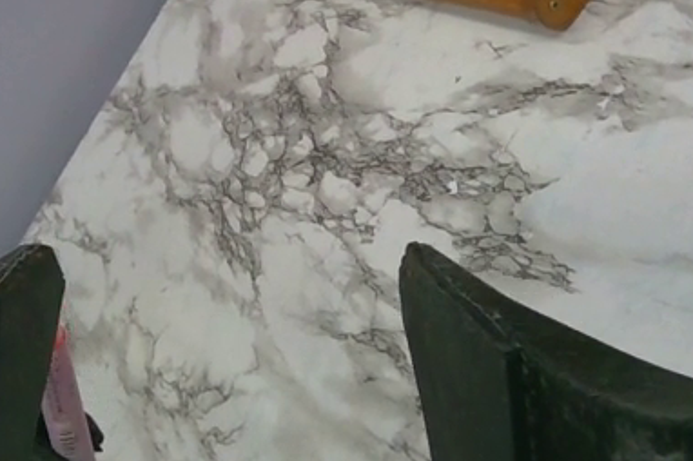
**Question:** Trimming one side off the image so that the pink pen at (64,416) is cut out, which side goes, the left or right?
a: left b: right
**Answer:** a

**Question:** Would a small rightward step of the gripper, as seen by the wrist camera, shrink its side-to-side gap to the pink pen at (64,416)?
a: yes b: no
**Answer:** b

